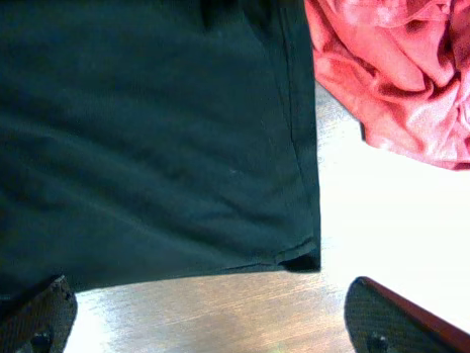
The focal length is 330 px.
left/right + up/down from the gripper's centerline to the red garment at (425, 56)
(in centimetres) right by 14.5 cm, up by 5.2 cm
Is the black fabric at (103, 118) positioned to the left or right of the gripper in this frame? left
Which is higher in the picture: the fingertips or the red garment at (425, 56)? the red garment at (425, 56)
